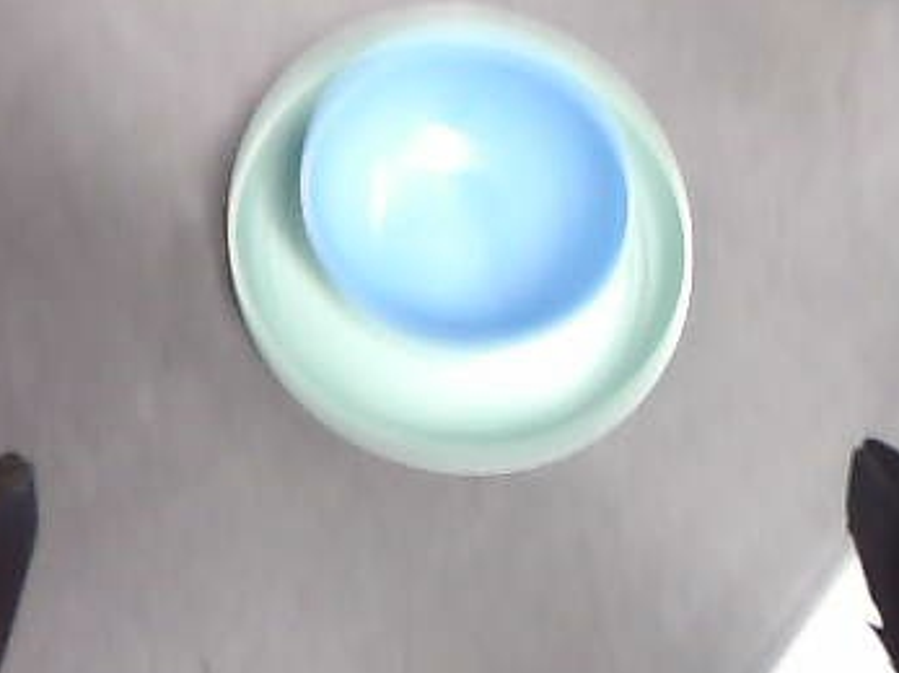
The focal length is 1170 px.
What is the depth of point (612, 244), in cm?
49.1
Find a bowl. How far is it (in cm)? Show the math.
Position in the image: (459, 185)
Opposite edges: (301, 190), (625, 190)
Size in the image = 625 - 301 = 324 px
Real size ~ 13.8 cm
Depth = focal length * real size / size in the image = 1170 * 13.8 / 324 = 49.8 cm
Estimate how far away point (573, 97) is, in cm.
51.3
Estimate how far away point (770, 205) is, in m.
0.56
